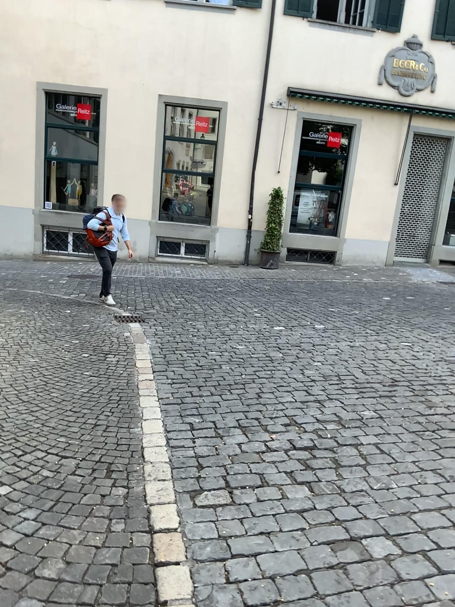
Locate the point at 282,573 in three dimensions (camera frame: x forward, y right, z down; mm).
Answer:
(1965, 208, 1059)

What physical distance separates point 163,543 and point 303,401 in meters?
2.01

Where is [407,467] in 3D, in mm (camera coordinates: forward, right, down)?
(2887, 1025, 946)

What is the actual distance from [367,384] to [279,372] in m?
0.78

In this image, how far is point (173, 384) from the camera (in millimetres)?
4223

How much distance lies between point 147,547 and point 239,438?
3.96 feet

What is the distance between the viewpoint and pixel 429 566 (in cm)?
203

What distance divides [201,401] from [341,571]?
2.00m

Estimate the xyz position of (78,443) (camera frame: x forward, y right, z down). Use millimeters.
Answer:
(3025, -901, 849)

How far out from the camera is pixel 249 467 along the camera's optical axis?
2.85m

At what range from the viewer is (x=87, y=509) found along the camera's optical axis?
2342mm

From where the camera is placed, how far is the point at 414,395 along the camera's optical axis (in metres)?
4.08

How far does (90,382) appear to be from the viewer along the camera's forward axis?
4168mm

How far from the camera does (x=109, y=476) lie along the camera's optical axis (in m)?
2.66

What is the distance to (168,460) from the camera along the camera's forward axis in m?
2.89

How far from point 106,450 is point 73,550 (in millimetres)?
934

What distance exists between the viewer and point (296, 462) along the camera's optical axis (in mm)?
2926
